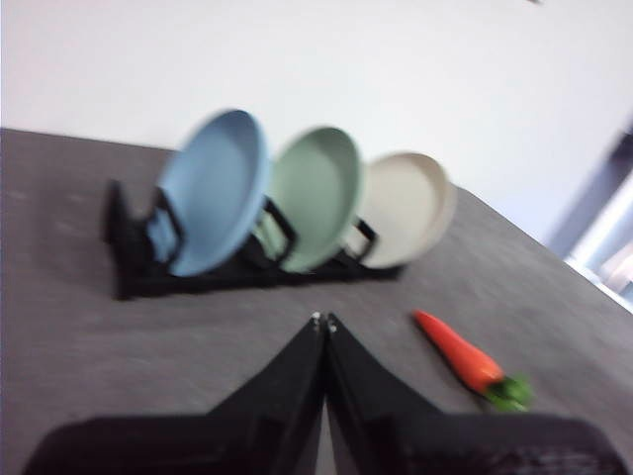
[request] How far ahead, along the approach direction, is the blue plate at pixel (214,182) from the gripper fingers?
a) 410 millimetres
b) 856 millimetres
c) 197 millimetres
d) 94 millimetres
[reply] a
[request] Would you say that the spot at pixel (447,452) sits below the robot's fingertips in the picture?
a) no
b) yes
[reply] b
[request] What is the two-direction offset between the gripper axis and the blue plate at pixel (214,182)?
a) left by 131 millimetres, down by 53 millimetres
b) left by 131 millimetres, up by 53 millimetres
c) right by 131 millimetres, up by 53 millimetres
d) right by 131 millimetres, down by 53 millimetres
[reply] a
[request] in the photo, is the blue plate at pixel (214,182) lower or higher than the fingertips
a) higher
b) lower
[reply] a
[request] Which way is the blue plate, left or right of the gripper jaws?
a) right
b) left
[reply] b
